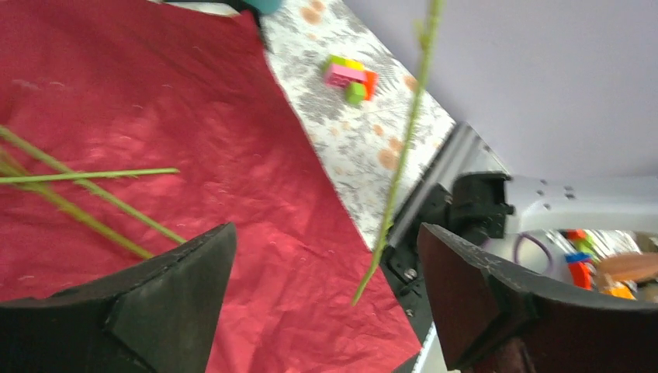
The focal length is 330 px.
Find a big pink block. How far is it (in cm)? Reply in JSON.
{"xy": [341, 75], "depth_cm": 54.4}
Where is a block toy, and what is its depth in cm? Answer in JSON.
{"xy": [354, 92], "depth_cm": 55.3}
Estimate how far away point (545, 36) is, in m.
0.554
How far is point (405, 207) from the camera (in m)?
0.539
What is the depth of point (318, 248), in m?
0.431
